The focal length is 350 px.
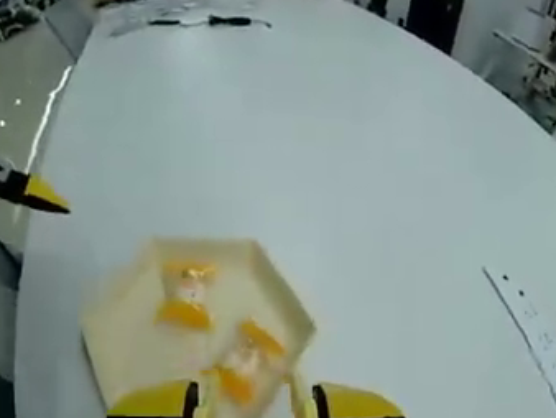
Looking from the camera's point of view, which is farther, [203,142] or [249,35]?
[249,35]

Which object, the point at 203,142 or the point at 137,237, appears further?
the point at 203,142

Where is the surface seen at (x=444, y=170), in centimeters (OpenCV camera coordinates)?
(28.7, -7.0, 54.8)

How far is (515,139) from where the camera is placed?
685 millimetres

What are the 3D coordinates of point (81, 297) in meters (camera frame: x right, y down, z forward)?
(-0.216, 0.095, 0.331)

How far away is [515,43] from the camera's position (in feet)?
5.960

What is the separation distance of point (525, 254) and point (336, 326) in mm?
336

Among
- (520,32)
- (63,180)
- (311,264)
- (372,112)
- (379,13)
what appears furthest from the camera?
(379,13)

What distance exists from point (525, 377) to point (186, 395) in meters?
0.406

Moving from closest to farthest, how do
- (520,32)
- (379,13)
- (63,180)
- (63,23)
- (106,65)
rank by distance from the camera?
(63,180) < (106,65) < (63,23) < (520,32) < (379,13)

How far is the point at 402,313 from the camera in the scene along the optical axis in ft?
1.161

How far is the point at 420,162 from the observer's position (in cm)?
55.6

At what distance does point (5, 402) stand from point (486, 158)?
2.749ft

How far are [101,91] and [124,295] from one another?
0.543m

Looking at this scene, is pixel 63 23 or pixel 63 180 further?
pixel 63 23

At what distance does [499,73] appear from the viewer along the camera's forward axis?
2.238m

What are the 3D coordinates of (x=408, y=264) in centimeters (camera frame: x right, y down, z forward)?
(16.1, 6.5, 40.2)

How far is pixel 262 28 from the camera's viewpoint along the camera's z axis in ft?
3.347

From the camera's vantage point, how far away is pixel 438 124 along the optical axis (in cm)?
66.4

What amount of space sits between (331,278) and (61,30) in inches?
41.36

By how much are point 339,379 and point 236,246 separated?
173 mm

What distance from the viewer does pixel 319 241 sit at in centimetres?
41.7

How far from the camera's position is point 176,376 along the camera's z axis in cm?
28.2
